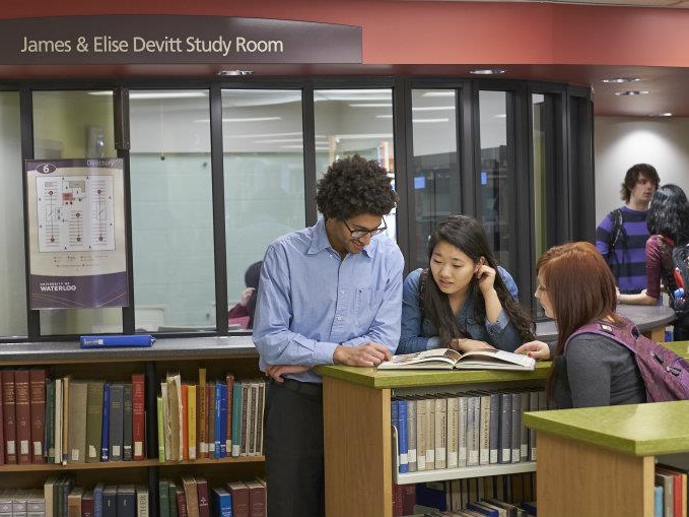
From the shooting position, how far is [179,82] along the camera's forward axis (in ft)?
18.2

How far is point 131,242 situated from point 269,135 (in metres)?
1.02

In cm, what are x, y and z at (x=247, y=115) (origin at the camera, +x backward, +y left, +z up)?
(-605, 57, 83)

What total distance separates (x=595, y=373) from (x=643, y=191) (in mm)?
4588

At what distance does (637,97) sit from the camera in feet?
26.1

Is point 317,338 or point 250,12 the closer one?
point 317,338

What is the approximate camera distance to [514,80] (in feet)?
19.6

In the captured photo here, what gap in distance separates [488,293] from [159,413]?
94.6 inches

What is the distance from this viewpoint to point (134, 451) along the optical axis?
211 inches

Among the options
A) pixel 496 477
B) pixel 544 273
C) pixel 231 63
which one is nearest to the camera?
pixel 544 273

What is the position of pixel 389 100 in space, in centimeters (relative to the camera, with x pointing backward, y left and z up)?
(-592, -25, 90)

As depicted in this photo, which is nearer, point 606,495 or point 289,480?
point 606,495

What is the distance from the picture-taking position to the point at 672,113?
9.69m

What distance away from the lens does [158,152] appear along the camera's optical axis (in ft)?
19.6

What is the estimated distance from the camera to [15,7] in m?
5.08

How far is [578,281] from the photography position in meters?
3.00

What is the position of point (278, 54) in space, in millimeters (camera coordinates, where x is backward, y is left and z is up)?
(-5060, 322, 995)

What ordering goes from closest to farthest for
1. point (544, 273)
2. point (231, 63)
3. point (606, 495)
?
point (606, 495)
point (544, 273)
point (231, 63)

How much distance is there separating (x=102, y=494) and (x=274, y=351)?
2584mm

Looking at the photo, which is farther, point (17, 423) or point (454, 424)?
point (17, 423)

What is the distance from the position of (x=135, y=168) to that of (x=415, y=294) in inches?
108

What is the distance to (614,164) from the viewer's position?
10.3 metres

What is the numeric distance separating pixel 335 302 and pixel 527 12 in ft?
9.33
